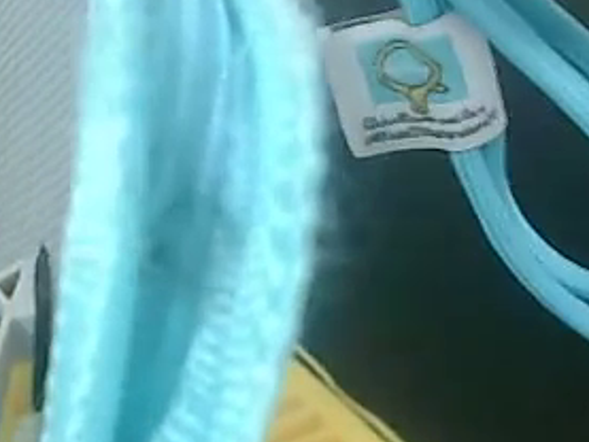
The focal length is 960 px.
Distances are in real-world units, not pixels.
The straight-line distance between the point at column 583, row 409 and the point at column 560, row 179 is 75 mm.
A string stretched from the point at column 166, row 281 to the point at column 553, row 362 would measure 196 mm.
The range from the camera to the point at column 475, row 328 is 277 mm.
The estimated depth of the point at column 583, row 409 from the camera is 261 mm.
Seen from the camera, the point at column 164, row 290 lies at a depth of 92 mm.
